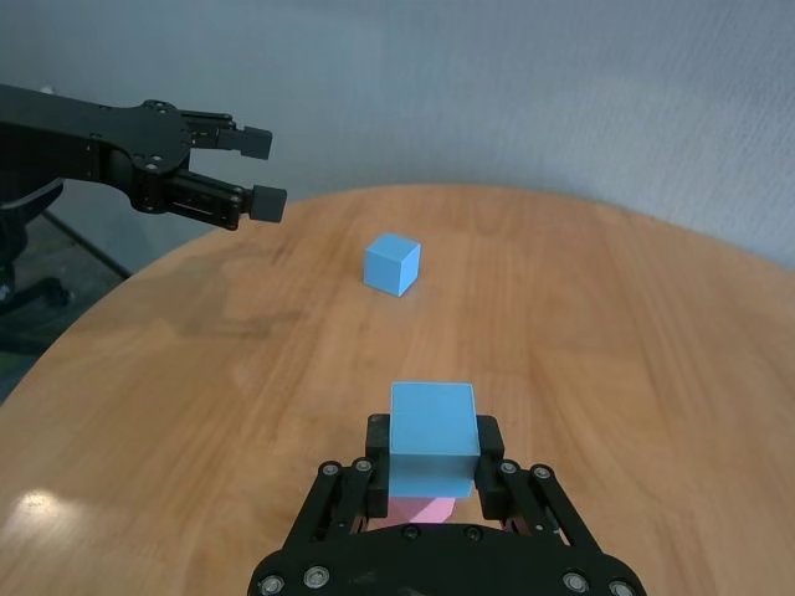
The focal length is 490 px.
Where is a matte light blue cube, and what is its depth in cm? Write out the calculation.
Location: (435, 443)
Endpoints: (433, 496), (435, 382)
Apparent size = √((435 − 433)² + (496 − 382)²) = 114 px
Real size ≈ 3.9 cm
Distance = focal length × real size / apparent size = 490 × 3.9 / 114 = 16.8 cm
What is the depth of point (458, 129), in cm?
58.0
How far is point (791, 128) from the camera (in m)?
0.391
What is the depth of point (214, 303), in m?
0.335
